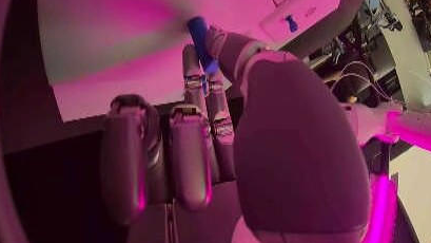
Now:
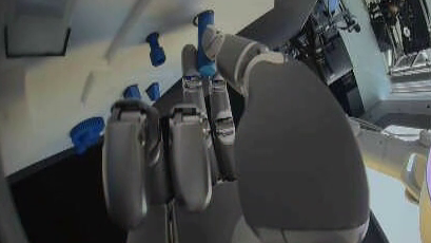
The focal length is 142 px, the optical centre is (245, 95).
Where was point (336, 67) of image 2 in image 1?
[379, 66]
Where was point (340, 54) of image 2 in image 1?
[383, 53]
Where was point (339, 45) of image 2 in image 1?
[382, 44]
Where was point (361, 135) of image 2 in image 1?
[402, 115]
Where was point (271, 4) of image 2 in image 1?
[336, 6]
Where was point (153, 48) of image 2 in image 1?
[291, 22]
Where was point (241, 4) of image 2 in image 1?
[324, 6]
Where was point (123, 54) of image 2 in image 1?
[271, 23]
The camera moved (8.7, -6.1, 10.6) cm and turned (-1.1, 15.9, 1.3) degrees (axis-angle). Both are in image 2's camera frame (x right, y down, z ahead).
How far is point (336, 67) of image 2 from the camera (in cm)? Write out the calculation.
Same point in image 1: (379, 66)
Lens distortion: too large to triangulate
Depth ≈ 127.2 cm
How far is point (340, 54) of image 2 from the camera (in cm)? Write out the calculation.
Same point in image 1: (383, 53)
Lens distortion: too large to triangulate
Depth ≈ 125.6 cm
